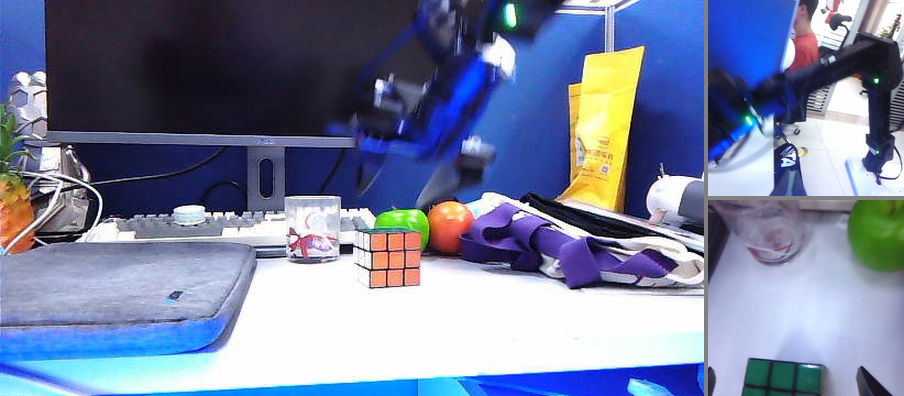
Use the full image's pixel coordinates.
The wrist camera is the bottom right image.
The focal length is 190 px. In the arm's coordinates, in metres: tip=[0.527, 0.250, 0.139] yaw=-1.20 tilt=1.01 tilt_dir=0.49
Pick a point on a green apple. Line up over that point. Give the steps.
Green apple: at (891, 234)
Going straight down, the gripper lands at: (806, 376)
Offset right in the picture ≈ 0.076 m
Offset up in the picture ≈ 0.110 m
Picture right, in the arm's axes = (cos(yaw), sin(yaw)) = (cos(-1.20), sin(-1.20)) = (0.362, -0.932)
Picture up, in the arm's axes = (-sin(yaw), cos(yaw)) = (0.932, 0.362)
Move = offset right × picture right + offset up × picture up = 0.076 × (0.362, -0.932) + 0.110 × (0.932, 0.362) = (0.130, -0.031) m
Target = tip + move = (0.527, 0.250) + (0.130, -0.031) = (0.657, 0.219) m
Length of the move = √(0.130² + (-0.031)²) = 0.134 m
Lined up to begin with (within 0.02 m)? 0.134 ≥ 0.02, so no
